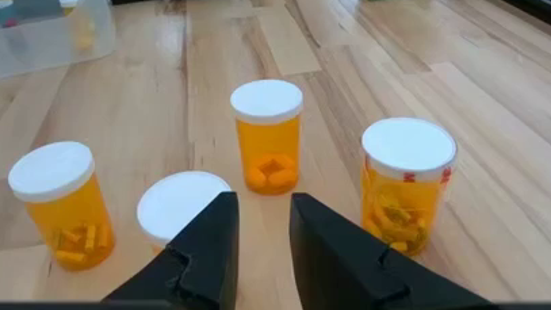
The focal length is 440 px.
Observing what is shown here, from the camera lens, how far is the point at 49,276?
0.822ft

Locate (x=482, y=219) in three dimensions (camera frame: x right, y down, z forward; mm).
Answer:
(123, 39, 281)

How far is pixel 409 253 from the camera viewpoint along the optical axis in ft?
0.85

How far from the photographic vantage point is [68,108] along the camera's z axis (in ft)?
1.35

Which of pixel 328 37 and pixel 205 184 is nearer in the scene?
pixel 205 184

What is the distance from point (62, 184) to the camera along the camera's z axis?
217 mm

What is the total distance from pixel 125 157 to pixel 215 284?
0.30 m

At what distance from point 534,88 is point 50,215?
39.9cm

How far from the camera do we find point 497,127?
36.0cm

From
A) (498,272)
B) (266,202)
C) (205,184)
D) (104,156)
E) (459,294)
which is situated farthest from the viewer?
(104,156)

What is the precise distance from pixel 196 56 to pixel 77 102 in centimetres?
14.2

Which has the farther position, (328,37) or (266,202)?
(328,37)

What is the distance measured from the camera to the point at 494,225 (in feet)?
0.91

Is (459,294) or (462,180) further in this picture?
(462,180)

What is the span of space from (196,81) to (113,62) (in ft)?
0.40

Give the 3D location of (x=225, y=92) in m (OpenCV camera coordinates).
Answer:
(-0.049, -0.060, 0.420)

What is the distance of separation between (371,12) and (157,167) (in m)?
0.37

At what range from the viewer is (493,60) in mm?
450

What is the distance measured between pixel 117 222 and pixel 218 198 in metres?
0.20

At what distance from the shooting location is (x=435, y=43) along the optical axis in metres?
0.48

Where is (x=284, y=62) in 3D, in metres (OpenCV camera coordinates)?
(0.009, -0.098, 0.466)

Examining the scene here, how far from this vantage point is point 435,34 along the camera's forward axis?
50.8 centimetres

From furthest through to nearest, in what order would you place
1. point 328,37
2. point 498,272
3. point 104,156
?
point 328,37 → point 104,156 → point 498,272
